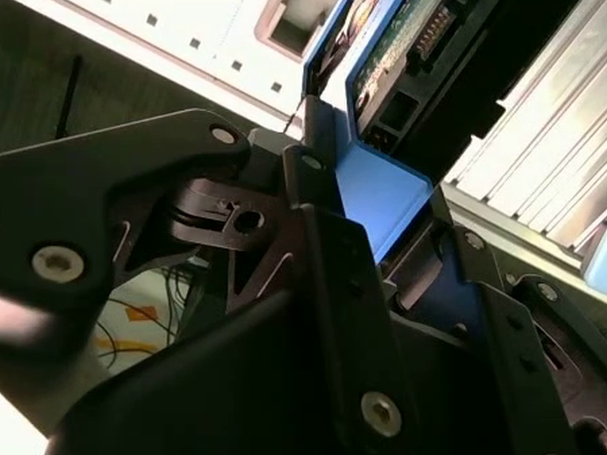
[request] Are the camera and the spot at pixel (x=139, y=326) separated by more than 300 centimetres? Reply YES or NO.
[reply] NO
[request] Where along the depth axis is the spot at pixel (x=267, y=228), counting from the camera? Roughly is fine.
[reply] Approximately 11 centimetres
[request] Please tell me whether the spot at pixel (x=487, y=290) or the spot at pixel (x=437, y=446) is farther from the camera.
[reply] The spot at pixel (x=487, y=290)
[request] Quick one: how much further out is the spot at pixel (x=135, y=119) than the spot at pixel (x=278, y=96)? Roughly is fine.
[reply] Approximately 90 centimetres
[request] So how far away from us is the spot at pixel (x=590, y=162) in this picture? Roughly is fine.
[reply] Approximately 50 centimetres
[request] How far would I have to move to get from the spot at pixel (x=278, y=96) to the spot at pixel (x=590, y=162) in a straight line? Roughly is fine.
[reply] Approximately 31 centimetres
